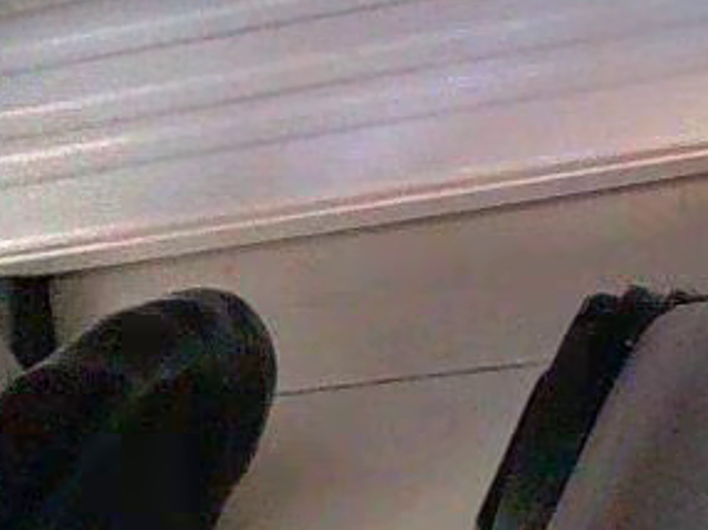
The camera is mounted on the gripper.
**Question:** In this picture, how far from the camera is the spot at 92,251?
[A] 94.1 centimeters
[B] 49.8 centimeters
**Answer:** [B]

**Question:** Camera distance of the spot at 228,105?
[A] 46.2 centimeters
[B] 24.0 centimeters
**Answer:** [A]

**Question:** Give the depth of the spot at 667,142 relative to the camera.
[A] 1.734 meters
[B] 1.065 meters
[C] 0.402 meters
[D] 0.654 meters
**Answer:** [C]

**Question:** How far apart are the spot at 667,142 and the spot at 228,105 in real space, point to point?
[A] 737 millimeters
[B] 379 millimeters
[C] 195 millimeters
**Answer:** [C]

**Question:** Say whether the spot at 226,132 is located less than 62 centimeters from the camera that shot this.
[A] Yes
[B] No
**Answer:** [A]

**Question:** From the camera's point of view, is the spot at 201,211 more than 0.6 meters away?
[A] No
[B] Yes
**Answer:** [A]

